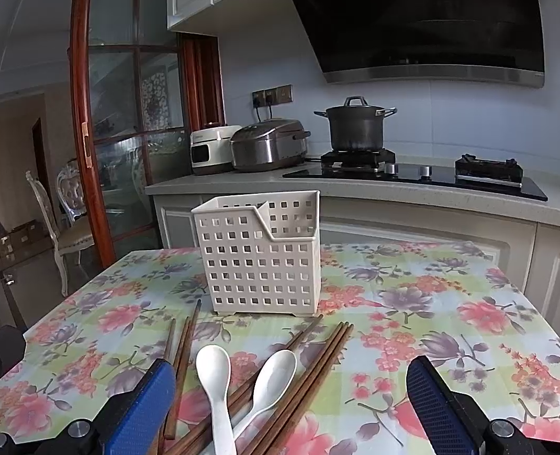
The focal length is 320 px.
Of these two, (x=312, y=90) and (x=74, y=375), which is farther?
(x=312, y=90)

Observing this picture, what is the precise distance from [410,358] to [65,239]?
9.389 feet

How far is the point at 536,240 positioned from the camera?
585 mm

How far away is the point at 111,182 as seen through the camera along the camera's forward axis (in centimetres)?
148.3

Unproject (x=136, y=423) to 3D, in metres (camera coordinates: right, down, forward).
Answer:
(-0.044, 0.056, 0.076)

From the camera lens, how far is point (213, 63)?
1.75m

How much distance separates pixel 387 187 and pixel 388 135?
649mm

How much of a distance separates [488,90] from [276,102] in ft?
3.38

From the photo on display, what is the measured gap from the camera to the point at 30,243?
4404 millimetres

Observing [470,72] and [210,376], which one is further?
[470,72]

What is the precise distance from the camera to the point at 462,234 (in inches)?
27.80

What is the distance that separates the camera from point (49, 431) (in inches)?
8.70

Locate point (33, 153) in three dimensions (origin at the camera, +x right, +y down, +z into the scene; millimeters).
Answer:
(-4451, -1559, 4531)

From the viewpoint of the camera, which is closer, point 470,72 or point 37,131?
point 470,72

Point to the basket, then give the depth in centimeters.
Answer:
[261,252], 38.9 centimeters

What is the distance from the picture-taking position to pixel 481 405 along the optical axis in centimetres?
22.1

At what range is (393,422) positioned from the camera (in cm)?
22.5

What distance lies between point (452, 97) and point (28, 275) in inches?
176.23
